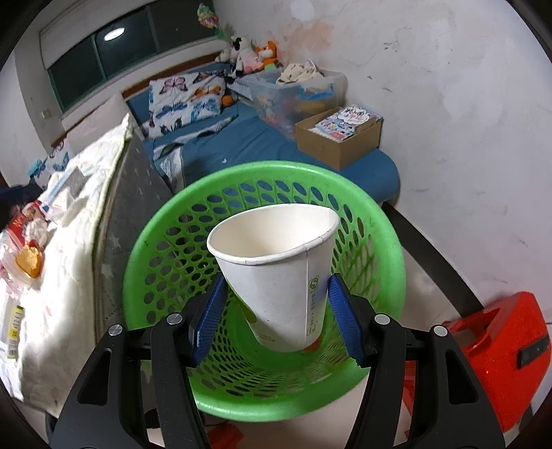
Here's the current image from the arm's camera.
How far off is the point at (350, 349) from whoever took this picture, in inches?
2.8 inches
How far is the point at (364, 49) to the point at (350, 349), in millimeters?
856 millimeters
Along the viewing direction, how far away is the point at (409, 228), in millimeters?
762 millimeters
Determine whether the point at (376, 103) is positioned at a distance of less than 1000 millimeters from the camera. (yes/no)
Yes
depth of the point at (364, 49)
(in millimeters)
521 millimeters
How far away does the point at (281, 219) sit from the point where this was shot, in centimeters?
14.4 centimeters
